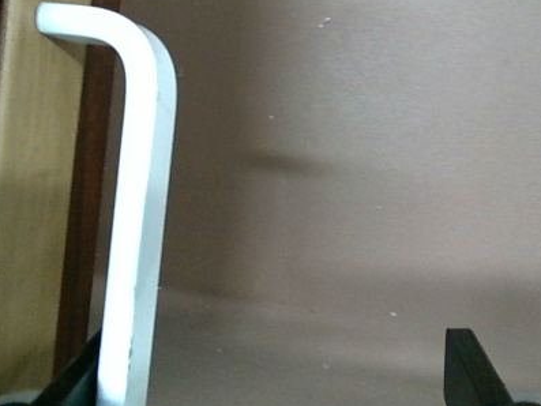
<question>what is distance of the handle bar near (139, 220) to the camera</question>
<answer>11.2 cm</answer>
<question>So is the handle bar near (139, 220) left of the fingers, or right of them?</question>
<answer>Left</answer>
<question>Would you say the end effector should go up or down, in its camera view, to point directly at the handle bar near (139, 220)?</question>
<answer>Up</answer>
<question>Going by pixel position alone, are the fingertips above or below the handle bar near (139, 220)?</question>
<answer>Below</answer>
